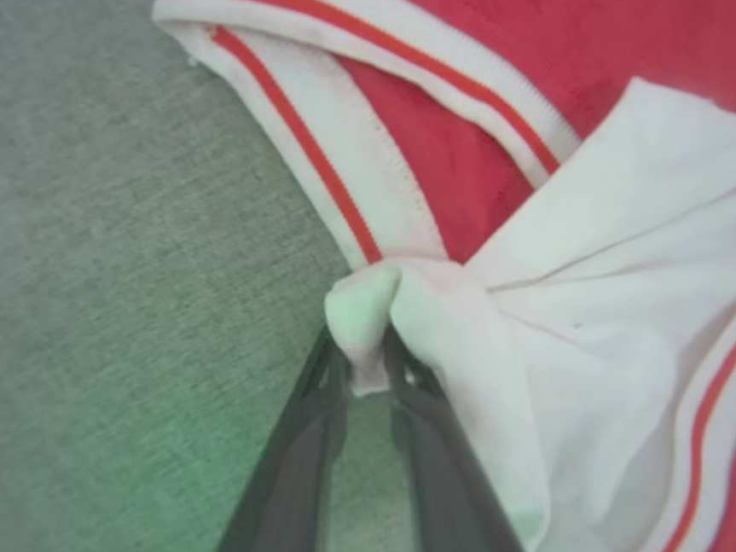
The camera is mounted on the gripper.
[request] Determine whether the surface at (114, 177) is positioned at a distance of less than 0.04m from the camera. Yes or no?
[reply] no
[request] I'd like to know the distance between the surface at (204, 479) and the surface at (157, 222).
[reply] 0.056m
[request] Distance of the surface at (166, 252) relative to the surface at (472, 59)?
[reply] 0.078m
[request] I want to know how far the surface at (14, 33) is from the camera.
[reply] 0.084m
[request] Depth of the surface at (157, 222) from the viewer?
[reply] 0.085m
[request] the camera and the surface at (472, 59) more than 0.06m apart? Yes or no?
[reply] yes
